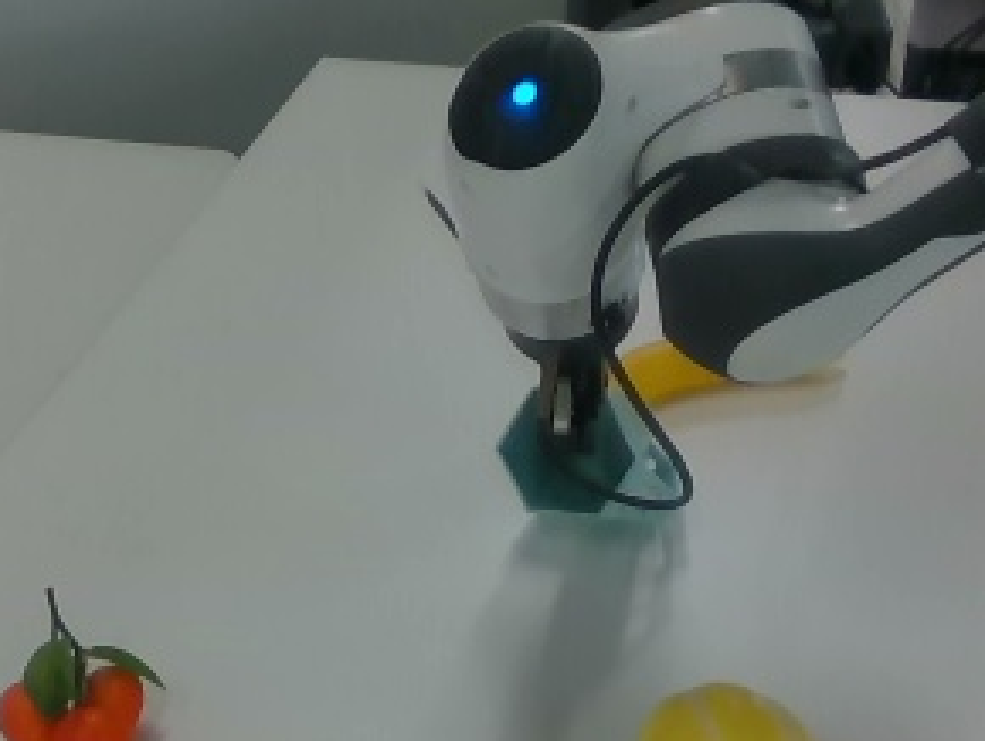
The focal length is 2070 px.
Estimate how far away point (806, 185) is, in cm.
90.7
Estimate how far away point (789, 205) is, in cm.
90.3
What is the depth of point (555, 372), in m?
1.127
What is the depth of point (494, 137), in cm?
91.8
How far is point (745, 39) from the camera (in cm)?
93.1
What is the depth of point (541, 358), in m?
1.116
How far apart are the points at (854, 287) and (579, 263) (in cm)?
14.3
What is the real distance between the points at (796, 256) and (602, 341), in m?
0.208
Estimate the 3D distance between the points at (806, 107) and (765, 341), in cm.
10.9
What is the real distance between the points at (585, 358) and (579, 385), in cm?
2.9
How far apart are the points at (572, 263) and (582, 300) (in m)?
0.041
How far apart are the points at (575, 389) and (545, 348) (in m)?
0.047
